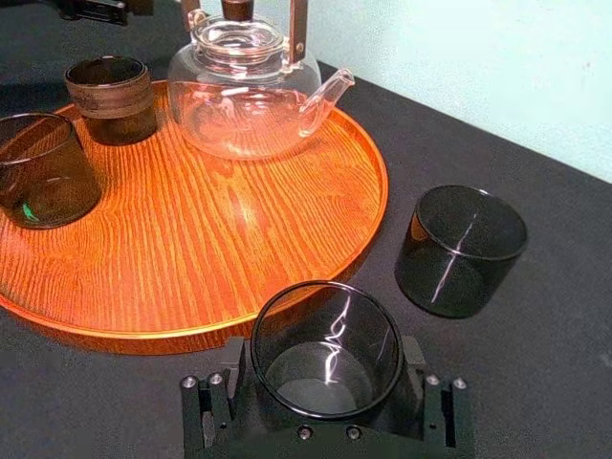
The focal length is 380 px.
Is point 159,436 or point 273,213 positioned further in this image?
point 273,213

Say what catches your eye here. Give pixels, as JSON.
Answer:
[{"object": "glass", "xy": [325, 330]}]

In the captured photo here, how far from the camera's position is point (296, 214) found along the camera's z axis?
0.300m

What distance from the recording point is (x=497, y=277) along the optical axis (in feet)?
0.712

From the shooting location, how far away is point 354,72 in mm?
522

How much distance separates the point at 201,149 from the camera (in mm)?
340

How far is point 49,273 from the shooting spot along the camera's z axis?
24.7cm

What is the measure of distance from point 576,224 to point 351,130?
0.716 ft

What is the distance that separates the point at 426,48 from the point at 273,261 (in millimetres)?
330

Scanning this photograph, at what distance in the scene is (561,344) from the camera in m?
0.232

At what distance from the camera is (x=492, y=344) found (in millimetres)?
231

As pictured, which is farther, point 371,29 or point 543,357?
point 371,29

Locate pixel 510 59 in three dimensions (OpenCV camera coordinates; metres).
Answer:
(0.204, -0.177, 0.376)

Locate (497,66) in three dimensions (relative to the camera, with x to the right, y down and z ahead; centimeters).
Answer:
(19.7, -17.5, 38.7)

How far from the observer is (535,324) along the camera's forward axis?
0.795ft

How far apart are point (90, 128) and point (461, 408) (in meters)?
0.368

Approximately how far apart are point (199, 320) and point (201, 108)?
0.182m

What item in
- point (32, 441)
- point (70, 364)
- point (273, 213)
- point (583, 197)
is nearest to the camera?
point (32, 441)
